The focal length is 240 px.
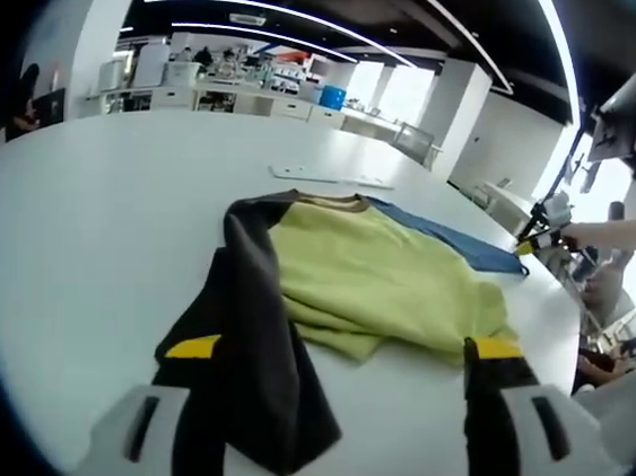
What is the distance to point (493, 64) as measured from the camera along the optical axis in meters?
2.342

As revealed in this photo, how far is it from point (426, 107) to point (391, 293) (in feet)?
15.902

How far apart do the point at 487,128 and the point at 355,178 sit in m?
5.143

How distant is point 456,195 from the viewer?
72.1 cm

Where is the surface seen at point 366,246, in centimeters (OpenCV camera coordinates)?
(6.2, 1.1, 29.9)

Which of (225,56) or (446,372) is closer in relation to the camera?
(446,372)

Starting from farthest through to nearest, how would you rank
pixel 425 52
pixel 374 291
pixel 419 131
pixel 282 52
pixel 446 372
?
pixel 282 52
pixel 425 52
pixel 419 131
pixel 374 291
pixel 446 372

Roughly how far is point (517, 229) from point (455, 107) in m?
2.694

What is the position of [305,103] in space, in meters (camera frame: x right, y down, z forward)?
(-0.153, -1.334, 2.090)

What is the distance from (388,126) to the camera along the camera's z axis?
2860 millimetres

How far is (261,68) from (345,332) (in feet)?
20.301

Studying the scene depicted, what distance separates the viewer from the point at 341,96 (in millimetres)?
2306

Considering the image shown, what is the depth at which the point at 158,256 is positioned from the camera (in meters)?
0.197

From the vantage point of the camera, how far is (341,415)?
13.0cm

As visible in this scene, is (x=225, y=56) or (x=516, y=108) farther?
(x=225, y=56)

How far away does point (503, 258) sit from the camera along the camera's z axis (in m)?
0.410

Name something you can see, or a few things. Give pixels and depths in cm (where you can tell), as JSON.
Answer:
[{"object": "white table", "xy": [86, 225]}, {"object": "black sleeve", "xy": [250, 337], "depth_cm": 14.0}, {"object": "blue bin", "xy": [332, 93], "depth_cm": 227.1}, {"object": "thin white strip", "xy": [329, 176], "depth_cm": 47.3}, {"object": "blue template", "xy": [470, 245], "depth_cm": 40.6}, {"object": "yellow-green garment", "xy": [368, 272], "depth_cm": 25.9}]

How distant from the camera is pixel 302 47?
16.370 feet
